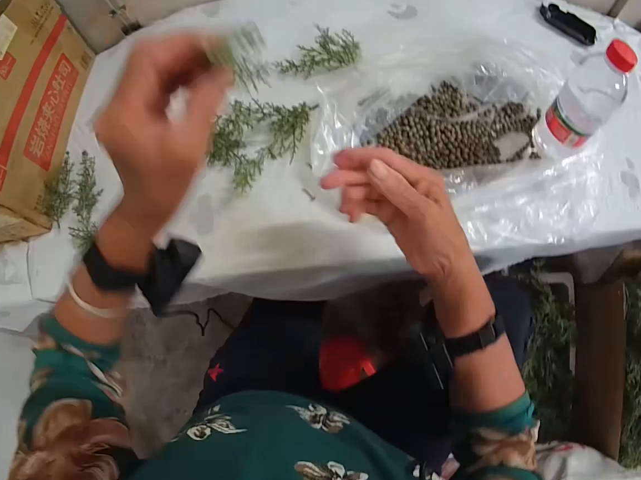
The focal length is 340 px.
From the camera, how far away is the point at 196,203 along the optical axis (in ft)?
1.368

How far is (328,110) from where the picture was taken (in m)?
0.394

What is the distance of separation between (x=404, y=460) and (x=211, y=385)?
1.192 feet

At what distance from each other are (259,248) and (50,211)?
1.263 feet

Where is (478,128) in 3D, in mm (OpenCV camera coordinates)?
(207, -150, 398)

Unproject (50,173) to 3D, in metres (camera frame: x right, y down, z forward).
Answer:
(-0.451, -0.123, 0.430)

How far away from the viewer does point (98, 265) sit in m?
0.219

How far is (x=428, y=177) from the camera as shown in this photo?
26.7 cm

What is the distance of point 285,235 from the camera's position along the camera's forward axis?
390 mm

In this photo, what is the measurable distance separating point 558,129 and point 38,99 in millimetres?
756

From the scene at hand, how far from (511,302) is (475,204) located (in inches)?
5.18

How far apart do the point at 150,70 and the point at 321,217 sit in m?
0.269

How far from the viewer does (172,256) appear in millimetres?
258

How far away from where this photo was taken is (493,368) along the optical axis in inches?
11.31

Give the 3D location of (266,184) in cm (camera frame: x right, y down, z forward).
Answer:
(-6.6, -6.9, 41.3)

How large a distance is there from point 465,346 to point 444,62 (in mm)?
383

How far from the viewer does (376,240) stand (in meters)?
0.383

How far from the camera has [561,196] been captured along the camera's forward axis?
365mm
